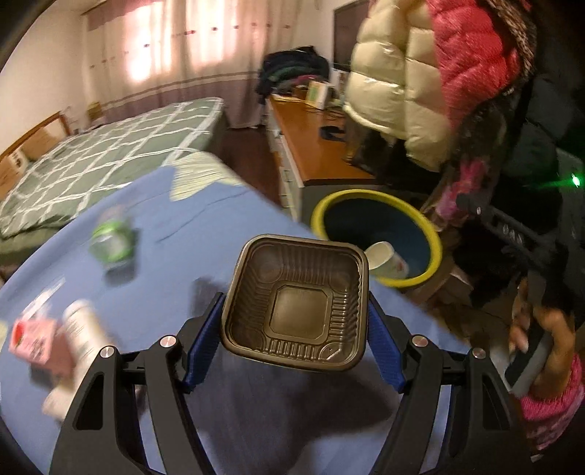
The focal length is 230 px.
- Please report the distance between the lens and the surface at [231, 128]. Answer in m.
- 2.567 meters, roughly.
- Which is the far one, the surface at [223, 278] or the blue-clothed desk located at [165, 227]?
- That's the blue-clothed desk located at [165, 227].
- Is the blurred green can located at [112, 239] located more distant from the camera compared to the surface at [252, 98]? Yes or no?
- No
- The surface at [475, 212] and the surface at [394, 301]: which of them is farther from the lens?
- My answer is the surface at [394, 301].
